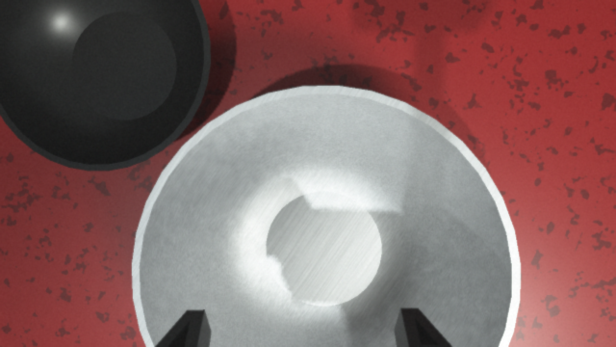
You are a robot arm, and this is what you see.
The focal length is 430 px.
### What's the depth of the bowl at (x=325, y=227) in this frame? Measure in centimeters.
approx. 21.7cm

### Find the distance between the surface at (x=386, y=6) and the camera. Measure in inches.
approx. 8.4in

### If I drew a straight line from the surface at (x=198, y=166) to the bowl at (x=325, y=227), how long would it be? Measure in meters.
approx. 0.074m

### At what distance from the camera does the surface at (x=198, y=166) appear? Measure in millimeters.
approx. 179mm

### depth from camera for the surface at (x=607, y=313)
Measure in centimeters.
approx. 21.7cm

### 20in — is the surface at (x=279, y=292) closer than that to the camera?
yes

